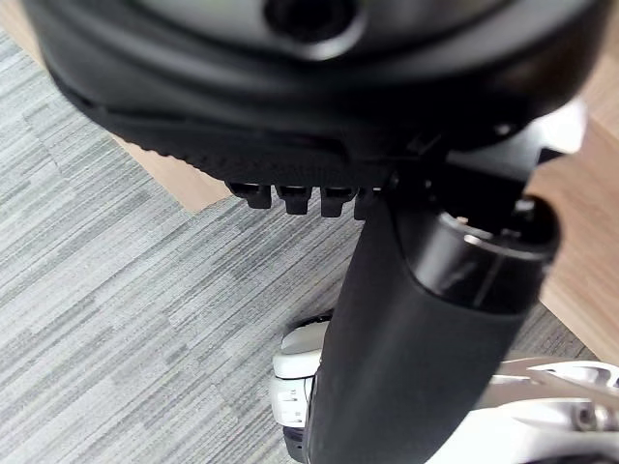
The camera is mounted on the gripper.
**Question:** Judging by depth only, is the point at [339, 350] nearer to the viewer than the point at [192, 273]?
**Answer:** yes

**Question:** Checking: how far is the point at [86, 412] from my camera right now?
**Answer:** 56.0 cm

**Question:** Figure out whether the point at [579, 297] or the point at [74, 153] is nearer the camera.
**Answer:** the point at [579, 297]

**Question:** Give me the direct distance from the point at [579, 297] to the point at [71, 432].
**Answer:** 100.2 cm

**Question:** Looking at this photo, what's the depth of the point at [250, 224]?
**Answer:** 65.4 cm

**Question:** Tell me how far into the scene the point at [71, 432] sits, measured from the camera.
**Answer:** 55.1 cm

